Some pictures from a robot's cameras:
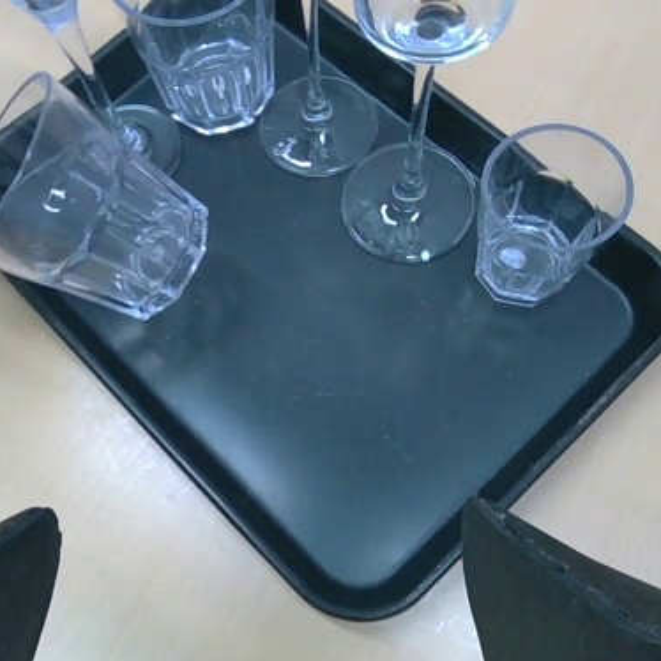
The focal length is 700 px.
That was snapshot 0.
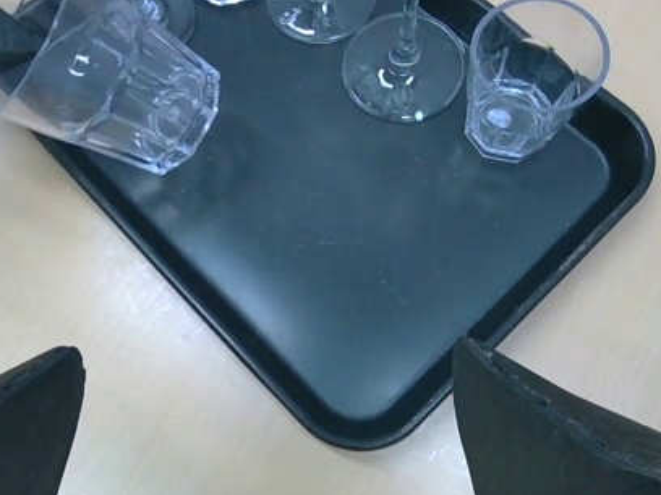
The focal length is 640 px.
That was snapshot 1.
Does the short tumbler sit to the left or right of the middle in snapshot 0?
right
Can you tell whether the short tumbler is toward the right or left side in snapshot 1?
right
